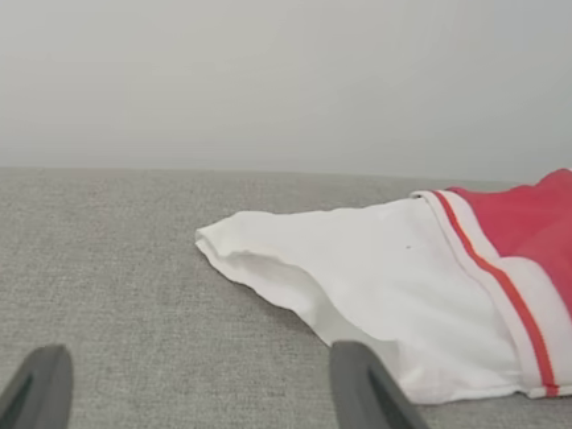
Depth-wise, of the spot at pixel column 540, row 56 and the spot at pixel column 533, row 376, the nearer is the spot at pixel column 533, row 376.
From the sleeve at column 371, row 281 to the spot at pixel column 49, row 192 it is 18 cm.
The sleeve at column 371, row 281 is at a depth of 23 cm.
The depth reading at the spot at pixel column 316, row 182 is 34 cm.
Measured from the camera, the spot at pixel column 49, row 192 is 33 cm away.
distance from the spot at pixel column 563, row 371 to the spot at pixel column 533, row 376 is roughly 1 cm
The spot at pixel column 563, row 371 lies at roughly 21 cm from the camera.
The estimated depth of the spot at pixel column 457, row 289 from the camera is 23 cm.
